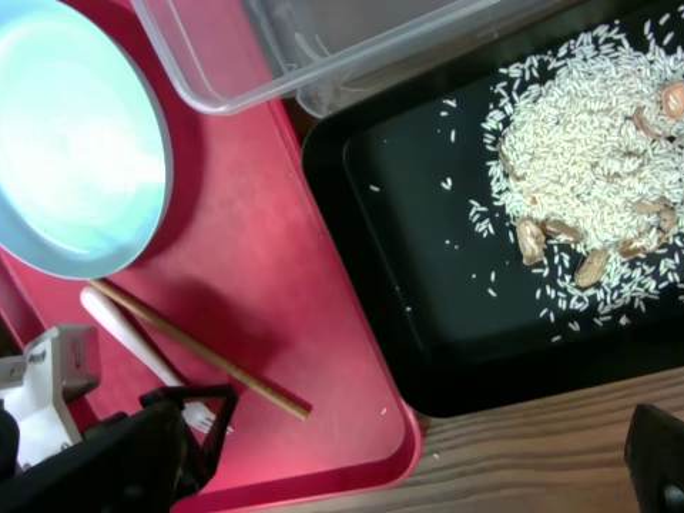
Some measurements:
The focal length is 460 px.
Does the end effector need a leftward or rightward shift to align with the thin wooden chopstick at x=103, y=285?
I'd say left.
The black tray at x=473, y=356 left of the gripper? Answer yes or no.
No.
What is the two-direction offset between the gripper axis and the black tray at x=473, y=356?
You'd move 4.4 cm right and 11.5 cm down.
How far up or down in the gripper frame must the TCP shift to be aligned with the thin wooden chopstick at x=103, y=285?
It's 9.2 cm down.
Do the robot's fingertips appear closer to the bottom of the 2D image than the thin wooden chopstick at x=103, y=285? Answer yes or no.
Yes.
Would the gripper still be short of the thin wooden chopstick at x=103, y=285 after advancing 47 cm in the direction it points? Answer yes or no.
No.
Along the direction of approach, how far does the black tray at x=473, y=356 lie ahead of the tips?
Roughly 17.6 cm.
